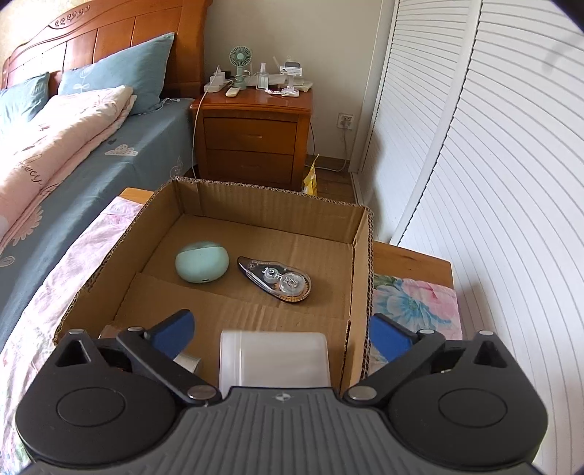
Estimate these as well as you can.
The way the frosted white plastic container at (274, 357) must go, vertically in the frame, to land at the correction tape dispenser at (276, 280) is up.
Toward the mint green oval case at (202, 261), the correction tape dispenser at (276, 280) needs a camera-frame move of 7.9 centimetres to the left, 1.9 centimetres up and 0.5 centimetres back.
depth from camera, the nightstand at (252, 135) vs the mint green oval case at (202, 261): farther
